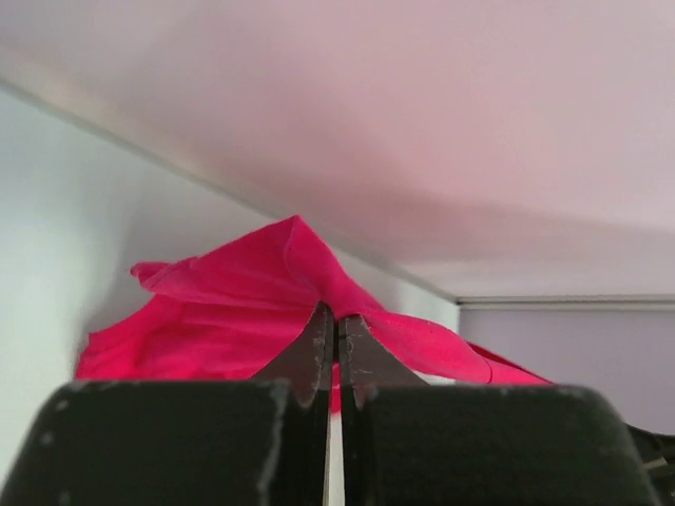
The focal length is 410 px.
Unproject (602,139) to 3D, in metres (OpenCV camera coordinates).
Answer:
(0.245, -0.109, 0.382)

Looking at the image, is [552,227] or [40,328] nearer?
[40,328]

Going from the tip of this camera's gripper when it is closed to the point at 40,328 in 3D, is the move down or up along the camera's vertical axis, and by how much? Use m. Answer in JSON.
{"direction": "down", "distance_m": 0.050}

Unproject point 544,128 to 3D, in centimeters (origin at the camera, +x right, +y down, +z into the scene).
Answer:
(18.7, -11.8, 37.7)

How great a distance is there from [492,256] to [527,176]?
30.5 centimetres

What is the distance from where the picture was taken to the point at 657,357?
81.1cm

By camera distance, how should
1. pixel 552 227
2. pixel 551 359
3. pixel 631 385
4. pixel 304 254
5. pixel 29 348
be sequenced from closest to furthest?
1. pixel 304 254
2. pixel 29 348
3. pixel 552 227
4. pixel 631 385
5. pixel 551 359

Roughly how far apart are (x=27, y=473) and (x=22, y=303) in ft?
1.44

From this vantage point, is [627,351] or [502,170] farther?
[627,351]

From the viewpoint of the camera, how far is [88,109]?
43.1 centimetres

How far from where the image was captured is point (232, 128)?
44.2 centimetres

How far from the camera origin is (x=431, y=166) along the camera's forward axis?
1.533ft

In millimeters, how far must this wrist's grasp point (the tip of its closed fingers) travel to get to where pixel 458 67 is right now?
255

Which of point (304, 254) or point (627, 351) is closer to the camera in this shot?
point (304, 254)

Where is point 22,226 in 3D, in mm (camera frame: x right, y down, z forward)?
(-298, -28, 381)

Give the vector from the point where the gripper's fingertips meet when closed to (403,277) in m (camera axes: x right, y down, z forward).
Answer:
(0.135, 0.028, 0.735)

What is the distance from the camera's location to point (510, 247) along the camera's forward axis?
2.257 ft

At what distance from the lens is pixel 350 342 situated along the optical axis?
99 millimetres

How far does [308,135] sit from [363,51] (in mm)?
135

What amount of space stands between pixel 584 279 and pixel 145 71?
828mm

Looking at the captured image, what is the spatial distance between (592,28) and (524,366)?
0.85 metres

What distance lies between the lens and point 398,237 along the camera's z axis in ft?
2.31

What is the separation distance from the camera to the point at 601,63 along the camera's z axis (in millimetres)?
298

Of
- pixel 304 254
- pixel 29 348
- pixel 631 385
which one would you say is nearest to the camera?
pixel 304 254

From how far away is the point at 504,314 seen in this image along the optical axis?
1026 millimetres

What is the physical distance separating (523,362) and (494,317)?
0.13 metres

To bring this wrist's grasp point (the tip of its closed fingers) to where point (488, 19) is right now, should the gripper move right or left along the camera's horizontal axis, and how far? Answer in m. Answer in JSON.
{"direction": "right", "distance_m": 0.101}
